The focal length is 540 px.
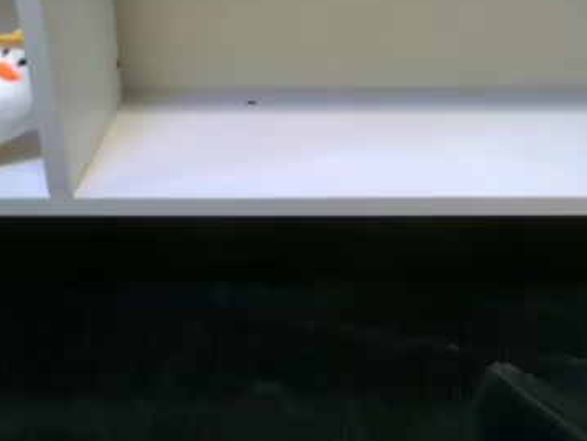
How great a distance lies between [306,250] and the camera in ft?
1.364

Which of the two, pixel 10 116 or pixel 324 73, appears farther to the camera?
pixel 324 73

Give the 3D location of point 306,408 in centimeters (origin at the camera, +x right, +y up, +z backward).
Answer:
(0.6, -10.0, -29.4)

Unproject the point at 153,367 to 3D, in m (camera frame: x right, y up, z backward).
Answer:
(-0.082, -0.086, -0.308)

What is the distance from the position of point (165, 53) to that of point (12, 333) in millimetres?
256

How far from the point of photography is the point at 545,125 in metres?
0.433

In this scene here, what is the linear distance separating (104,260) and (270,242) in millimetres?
127

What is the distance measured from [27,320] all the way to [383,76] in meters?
0.351

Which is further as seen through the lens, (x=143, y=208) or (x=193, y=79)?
(x=193, y=79)

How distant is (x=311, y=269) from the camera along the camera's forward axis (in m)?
0.398

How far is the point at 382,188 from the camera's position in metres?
0.328

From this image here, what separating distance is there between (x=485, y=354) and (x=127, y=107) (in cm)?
31.5

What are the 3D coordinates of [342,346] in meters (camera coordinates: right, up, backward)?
(0.028, -0.076, -0.336)

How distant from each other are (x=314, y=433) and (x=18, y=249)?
0.263 m

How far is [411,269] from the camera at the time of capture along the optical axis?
0.406 m

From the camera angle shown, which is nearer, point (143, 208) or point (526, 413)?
point (526, 413)

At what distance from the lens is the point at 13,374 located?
11.56 inches

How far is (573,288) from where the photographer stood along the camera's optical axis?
399 mm

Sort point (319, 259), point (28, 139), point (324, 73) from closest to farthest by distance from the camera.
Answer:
point (28, 139) < point (319, 259) < point (324, 73)

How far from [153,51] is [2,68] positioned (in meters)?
0.162

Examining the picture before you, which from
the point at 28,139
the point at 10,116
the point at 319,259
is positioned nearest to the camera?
the point at 10,116

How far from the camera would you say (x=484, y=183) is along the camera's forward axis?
342 mm

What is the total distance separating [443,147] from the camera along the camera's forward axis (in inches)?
15.33
